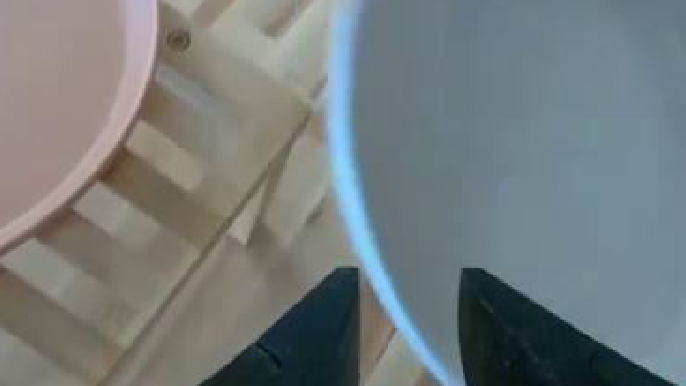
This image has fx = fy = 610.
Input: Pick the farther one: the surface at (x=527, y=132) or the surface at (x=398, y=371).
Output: The surface at (x=398, y=371).
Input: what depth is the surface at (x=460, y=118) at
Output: 187 mm.
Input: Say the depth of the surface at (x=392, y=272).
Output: 159 mm.
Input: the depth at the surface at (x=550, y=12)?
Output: 209 mm.
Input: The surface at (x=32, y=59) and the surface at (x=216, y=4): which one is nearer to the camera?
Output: The surface at (x=32, y=59).
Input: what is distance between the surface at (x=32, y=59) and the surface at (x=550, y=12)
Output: 183 mm.
